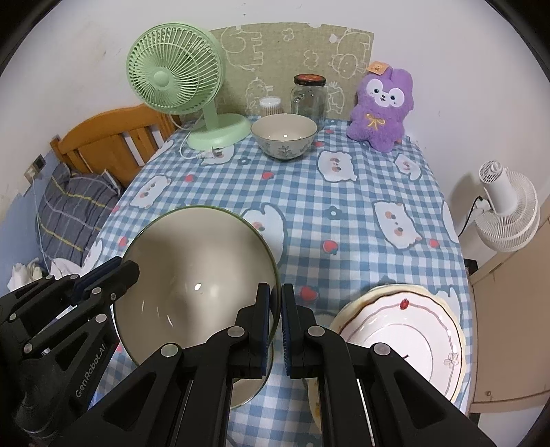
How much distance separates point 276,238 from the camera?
30.9cm

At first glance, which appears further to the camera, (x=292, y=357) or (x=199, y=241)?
(x=199, y=241)

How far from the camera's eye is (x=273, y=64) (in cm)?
40.2

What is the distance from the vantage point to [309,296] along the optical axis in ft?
0.845

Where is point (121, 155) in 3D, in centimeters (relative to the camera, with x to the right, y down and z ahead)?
(-65.2, -34.9, 69.0)

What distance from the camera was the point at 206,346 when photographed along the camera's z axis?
0.221 ft

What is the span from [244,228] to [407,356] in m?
0.228

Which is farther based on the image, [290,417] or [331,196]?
[331,196]

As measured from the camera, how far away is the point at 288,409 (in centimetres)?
18.2

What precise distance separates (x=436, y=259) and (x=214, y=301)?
32.7 centimetres

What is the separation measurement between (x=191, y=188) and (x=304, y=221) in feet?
0.737

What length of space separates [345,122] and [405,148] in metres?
0.176

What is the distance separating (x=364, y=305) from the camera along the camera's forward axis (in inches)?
7.75

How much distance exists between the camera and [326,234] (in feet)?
1.015

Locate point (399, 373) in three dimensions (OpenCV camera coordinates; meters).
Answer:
(0.043, 0.046, 0.051)

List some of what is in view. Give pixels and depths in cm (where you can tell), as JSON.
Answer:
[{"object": "stacked plates", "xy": [405, 330], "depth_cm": 19.5}, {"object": "small patterned bowl", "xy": [283, 137]}]

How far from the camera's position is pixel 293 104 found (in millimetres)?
414

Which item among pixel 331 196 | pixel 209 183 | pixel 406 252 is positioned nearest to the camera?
pixel 406 252
